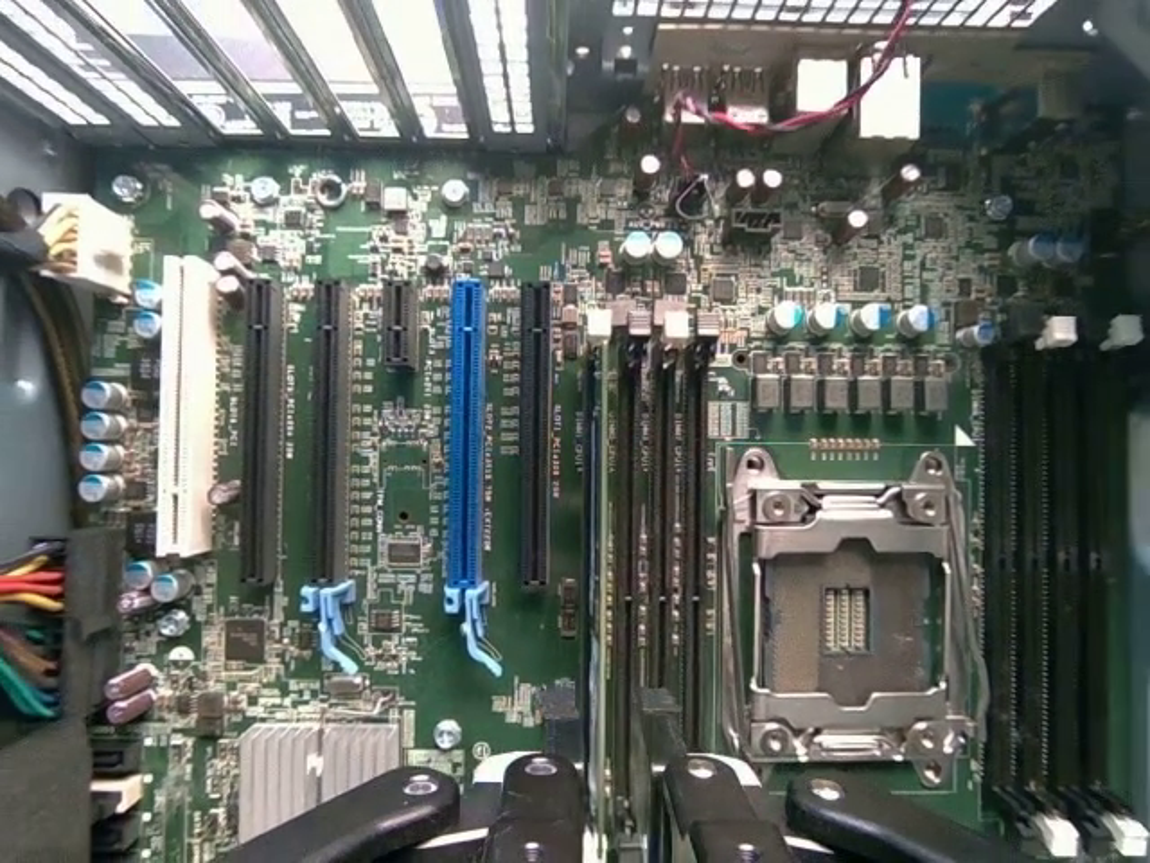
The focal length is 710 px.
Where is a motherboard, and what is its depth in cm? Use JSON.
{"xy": [477, 450], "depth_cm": 21.0}
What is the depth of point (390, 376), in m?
0.218
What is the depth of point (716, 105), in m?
0.210
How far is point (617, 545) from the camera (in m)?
0.217
